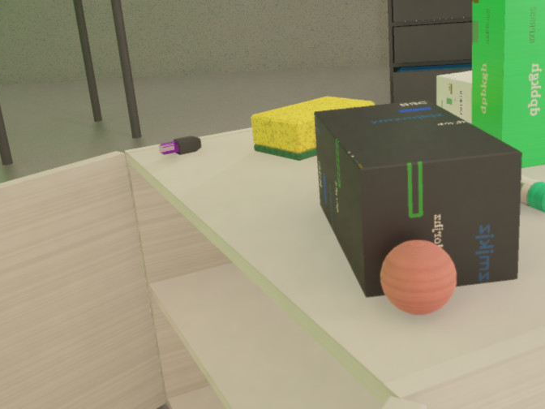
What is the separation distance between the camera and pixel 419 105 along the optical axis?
0.419 meters

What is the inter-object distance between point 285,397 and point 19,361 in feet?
0.871

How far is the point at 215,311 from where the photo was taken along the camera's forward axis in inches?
24.34

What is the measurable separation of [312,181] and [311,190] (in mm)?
21

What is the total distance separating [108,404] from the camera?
0.683 metres

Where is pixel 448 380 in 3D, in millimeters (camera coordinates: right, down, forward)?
(66, 66, 253)

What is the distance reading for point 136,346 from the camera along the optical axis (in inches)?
27.40

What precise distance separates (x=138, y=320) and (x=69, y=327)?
7.8 centimetres

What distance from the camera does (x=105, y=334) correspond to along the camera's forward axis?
0.665m

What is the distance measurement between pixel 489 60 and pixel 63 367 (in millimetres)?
464

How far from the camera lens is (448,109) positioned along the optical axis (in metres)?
0.773

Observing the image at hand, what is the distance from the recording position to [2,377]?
0.596 metres

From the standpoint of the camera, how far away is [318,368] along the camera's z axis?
516 millimetres

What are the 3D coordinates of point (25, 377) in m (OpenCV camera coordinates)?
(-0.224, 0.157, 0.612)

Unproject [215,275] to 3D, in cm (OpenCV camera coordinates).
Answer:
(-5.9, 7.3, 69.2)

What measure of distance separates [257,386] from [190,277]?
217mm

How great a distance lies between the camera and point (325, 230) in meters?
0.409
